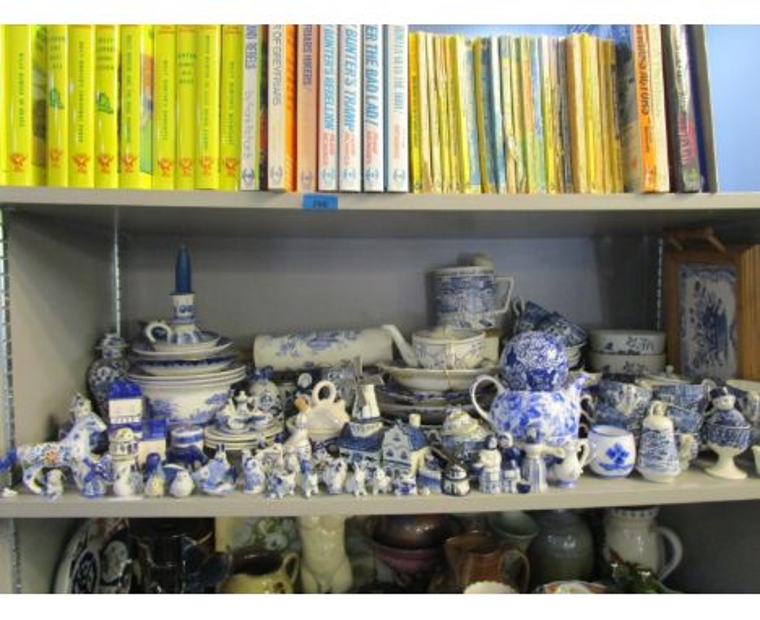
Question: depth from camera for the cream ceramic jug
Answer in a sentence.
Answer: It's 98.2 centimeters away.

Question: depth from camera for the blue and white cup located at 471,297
Answer in a sentence.
Answer: It's 100.1 centimeters away.

Question: depth from camera for the tall blue and white vase located at 107,370
Answer in a sentence.
Answer: It's 94.6 centimeters away.

